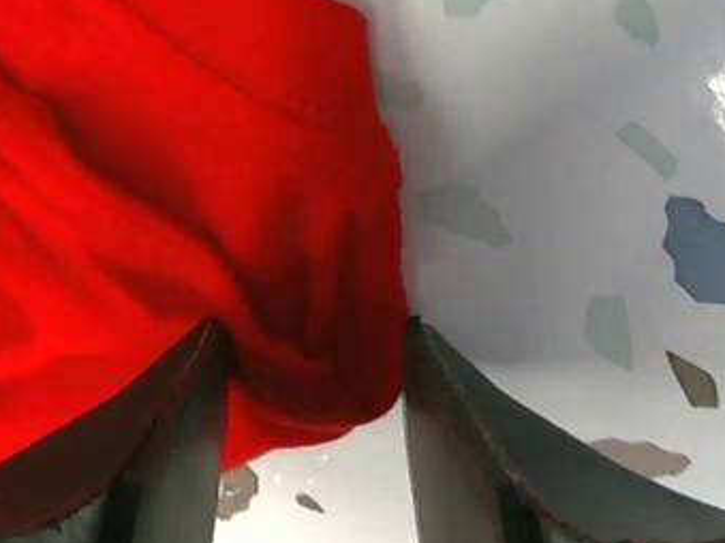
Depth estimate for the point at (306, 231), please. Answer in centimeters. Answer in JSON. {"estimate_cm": 14.0}
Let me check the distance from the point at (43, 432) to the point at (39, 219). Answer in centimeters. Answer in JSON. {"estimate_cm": 4.9}
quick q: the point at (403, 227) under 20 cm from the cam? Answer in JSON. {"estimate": true}
